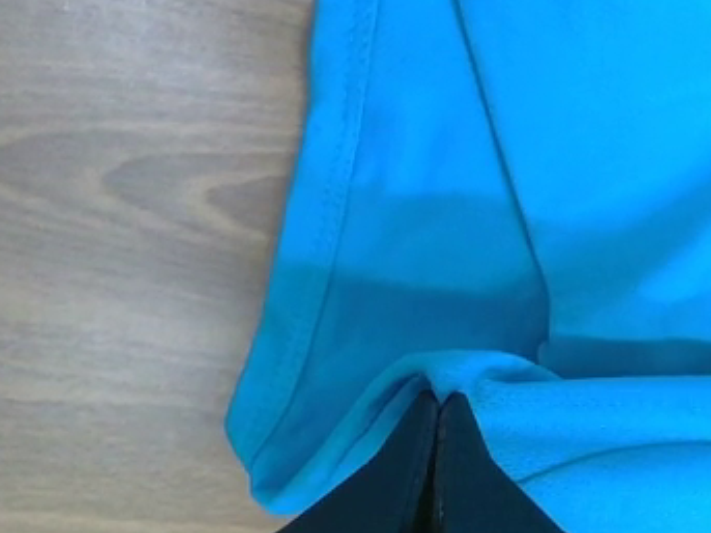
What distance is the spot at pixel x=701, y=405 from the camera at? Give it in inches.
~7.0 inches.
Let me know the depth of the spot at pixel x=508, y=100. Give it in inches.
~7.6 inches.
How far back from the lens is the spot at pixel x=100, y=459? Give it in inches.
~8.6 inches.
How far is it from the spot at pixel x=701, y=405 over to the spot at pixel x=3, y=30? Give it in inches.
~7.0 inches.
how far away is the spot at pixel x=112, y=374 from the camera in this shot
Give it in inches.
~8.4 inches.
